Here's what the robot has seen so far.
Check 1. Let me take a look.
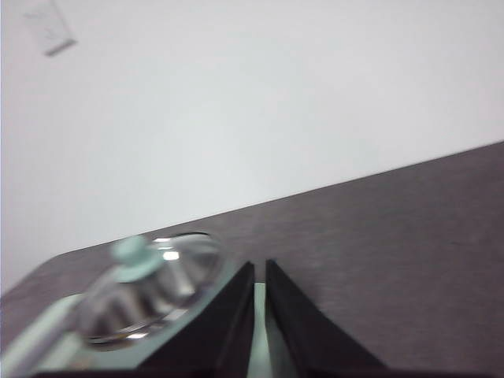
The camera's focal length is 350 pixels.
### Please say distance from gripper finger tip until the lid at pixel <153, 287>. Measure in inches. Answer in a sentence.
Measured from the fingertips, the lid at pixel <153, 287> is 9.5 inches away.

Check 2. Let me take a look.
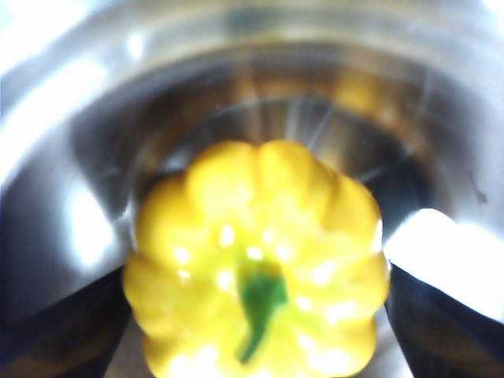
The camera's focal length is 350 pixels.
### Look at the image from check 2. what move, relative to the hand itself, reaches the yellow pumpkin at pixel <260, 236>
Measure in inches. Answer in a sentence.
The displacement from the fingertips to the yellow pumpkin at pixel <260, 236> in the end-effector frame is 0.0 inches left, 1.2 inches up and 1.1 inches back.

